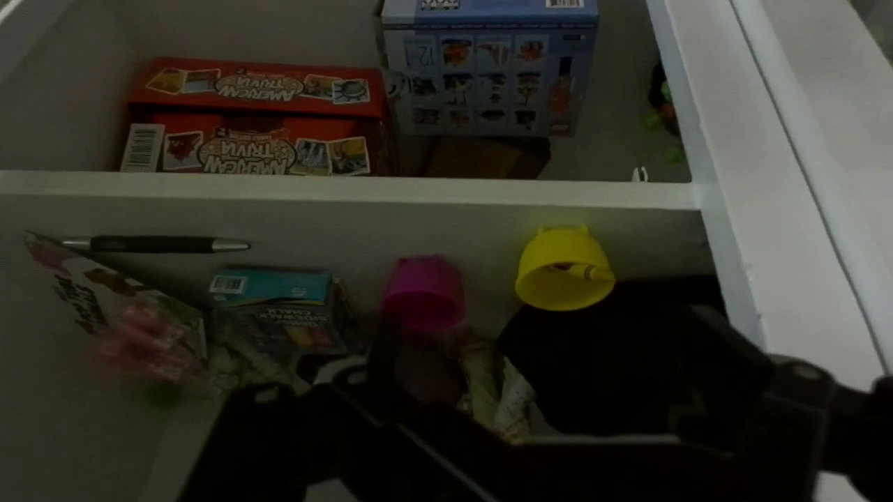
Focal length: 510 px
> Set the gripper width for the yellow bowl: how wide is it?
Approximately 5.5 centimeters.
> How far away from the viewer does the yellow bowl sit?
About 30.2 centimeters from the camera.
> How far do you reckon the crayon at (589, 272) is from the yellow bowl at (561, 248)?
Close to 2.1 centimeters.
